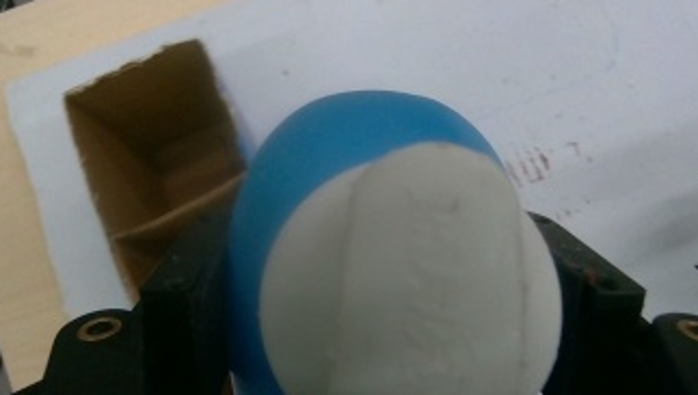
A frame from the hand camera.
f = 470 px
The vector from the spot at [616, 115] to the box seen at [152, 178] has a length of forty-five centimetres.
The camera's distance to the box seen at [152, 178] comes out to forty-two centimetres.
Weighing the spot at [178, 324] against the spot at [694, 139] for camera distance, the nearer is the spot at [178, 324].
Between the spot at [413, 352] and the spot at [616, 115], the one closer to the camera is the spot at [413, 352].
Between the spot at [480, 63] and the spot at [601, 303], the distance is forty-four centimetres.
